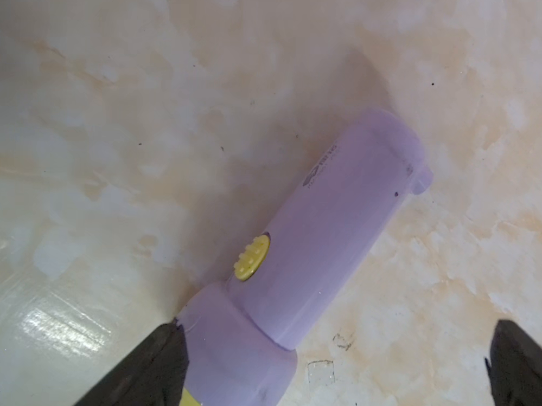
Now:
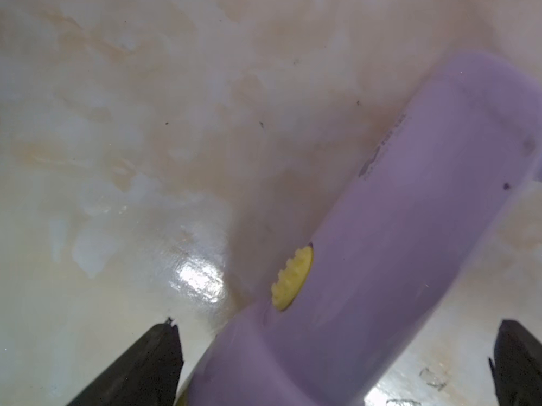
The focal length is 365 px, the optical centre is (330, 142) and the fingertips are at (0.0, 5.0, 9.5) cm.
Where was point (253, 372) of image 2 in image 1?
[227, 322]
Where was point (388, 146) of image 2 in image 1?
[325, 165]
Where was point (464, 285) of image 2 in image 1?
[365, 269]
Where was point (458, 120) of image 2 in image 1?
[369, 153]
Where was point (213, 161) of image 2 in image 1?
[179, 176]
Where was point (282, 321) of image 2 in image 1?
[244, 288]
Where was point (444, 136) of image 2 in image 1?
[361, 163]
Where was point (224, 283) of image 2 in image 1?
[181, 277]
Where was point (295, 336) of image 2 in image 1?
[261, 297]
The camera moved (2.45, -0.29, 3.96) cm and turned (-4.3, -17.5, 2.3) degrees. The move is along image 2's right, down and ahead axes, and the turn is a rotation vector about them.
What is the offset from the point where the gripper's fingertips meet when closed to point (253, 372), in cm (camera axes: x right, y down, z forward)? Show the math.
In image 1: (227, 322)
Lens distortion: small
With the camera's turn undone = (227, 322) rotated by (4.3, 17.5, -2.3) degrees = (349, 285)
Disparity in x = 349 − 253 = 96 px
Pixels from centre = 349 − 330 = 19 px
Depth = (focal length × move right − pixels from centre × move ahead) / disparity = (365 × 2.45 − 19 × 3.96) / 96 = (894.25 − 75.24) / 96 = 819.01 / 96 = 8.5 cm
Right of the camera ≈ -1.8 cm
Down from the camera ≈ 5.1 cm
Offset = (right, down, depth) − fingertips = (-1.8, 5.1, 8.5) − (0.0, 5.0, 9.5) = (-1.8, 0.1, -1.0) cm
If I closed now, would that point be between the fingertips? yes
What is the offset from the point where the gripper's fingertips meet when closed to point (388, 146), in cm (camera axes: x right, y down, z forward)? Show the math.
In image 1: (325, 165)
Lens distortion: small
With the camera's turn undone = (325, 165) rotated by (4.3, 17.5, -2.3) degrees = (440, 136)
Disparity in x = 440 − 388 = 52 px
Pixels from centre = 440 − 330 = 110 px
Depth = (focal length × move right − pixels from centre × move ahead) / disparity = (365 × 2.45 − 110 × 3.96) / 52 = (894.25 − 435.6) / 52 = 458.65 / 52 = 8.8 cm
Right of the camera = (x − centre x) × depth / focal length = (388 − 330) × 8.8 / 365 = 1.4 cm
Down from the camera = (y − centre y) × depth / focal length = (146 − 142) × 8.8 / 365 = 0.1 cm
Offset = (right, down, depth) − fingertips = (1.4, 0.1, 8.8) − (0.0, 5.0, 9.5) = (1.4, -4.9, -0.7) cm
If I closed now, would that point be between the fingertips? no
